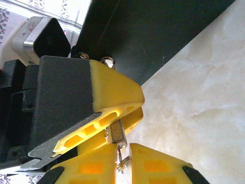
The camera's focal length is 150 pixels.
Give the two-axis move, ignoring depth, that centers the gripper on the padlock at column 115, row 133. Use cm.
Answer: left by 0.5cm / up by 1.0cm
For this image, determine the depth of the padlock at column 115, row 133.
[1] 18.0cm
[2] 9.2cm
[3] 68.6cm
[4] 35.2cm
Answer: [2]
